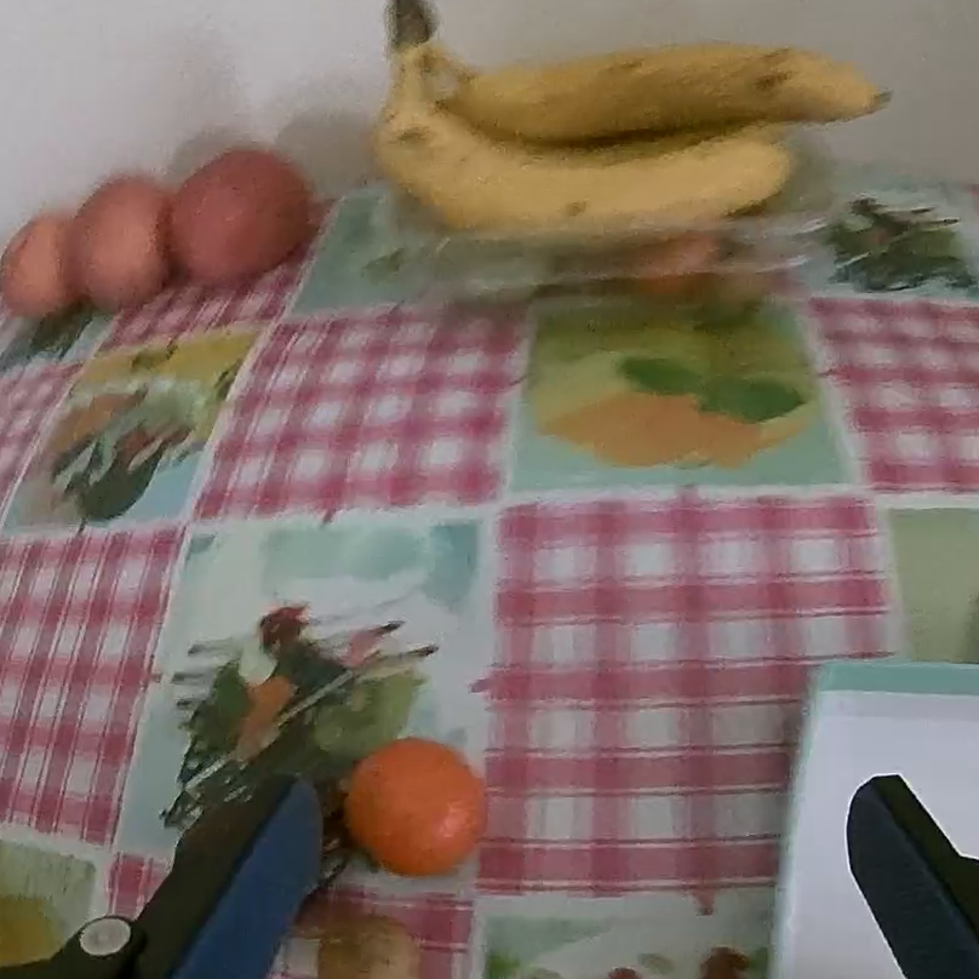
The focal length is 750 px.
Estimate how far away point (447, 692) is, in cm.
21.8
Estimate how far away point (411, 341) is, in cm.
30.1
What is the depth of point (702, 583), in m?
0.226
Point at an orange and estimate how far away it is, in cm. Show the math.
Location: (416, 802)
Opposite edges: (366, 757), (465, 856)
Span in pixels = sqrt((465 - 366)^2 + (856 - 757)^2) = 140 px
Actual span ≈ 3.5 cm
Depth = focal length * actual span / span in pixels = 750 * 3.5 / 140 = 18.8 cm
